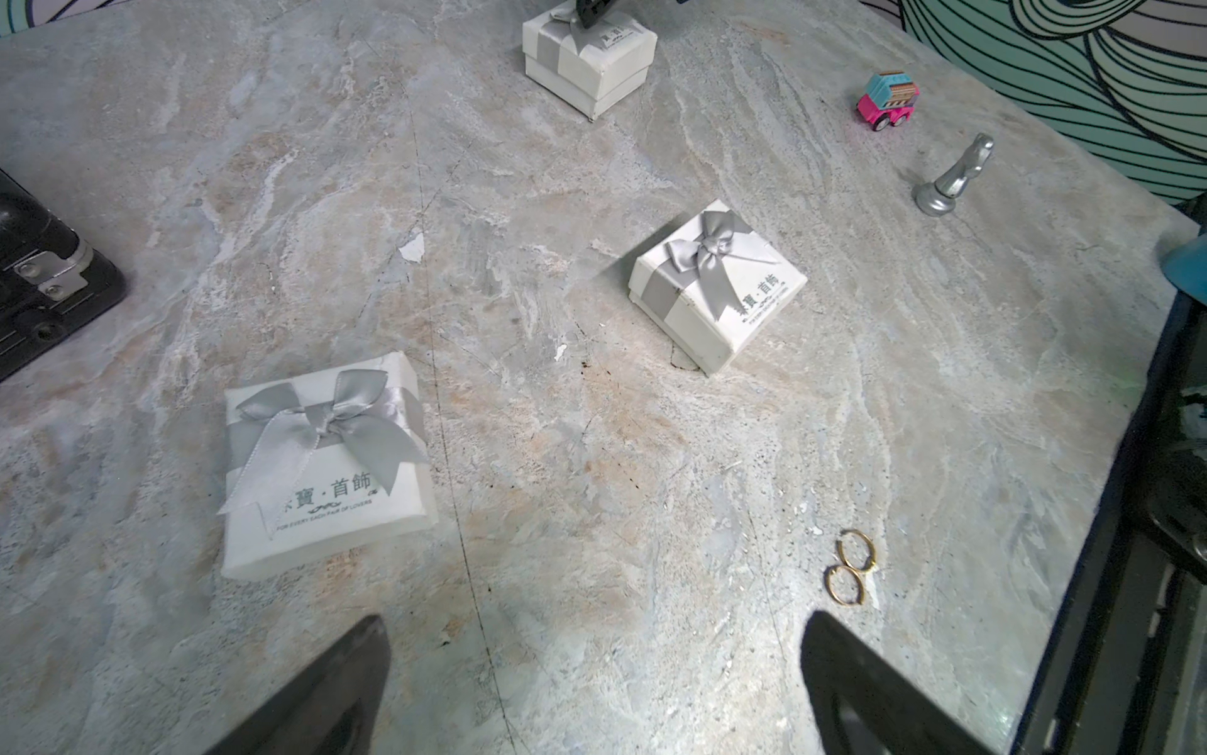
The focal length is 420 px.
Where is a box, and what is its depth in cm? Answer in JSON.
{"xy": [710, 281], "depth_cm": 23.8}
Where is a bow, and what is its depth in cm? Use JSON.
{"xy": [286, 428], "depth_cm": 17.4}
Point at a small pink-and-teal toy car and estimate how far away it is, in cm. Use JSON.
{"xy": [886, 106], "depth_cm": 36.2}
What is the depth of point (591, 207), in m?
0.30
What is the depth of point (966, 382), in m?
0.28
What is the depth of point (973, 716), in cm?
20.4
